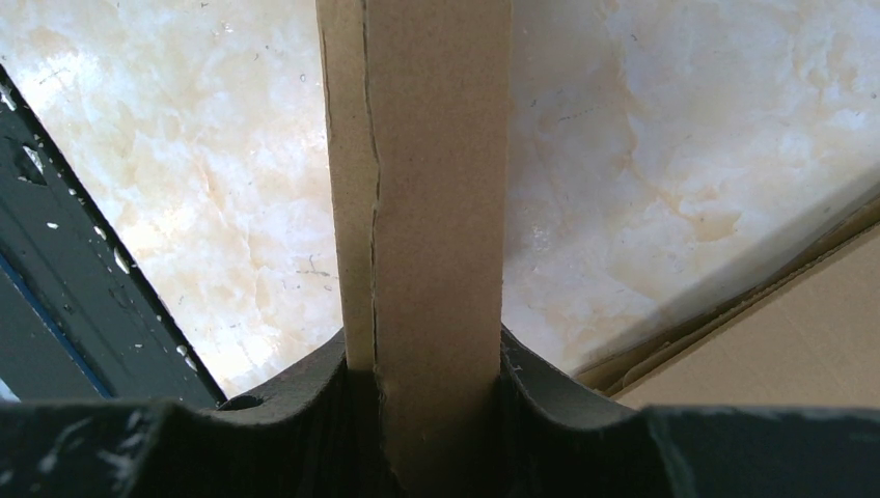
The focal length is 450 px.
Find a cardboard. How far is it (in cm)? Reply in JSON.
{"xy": [416, 54], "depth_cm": 7.0}
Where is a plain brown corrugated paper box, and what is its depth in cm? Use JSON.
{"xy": [793, 353], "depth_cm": 18.5}
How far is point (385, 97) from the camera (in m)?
0.07
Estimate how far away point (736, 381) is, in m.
0.19
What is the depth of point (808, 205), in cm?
19.7
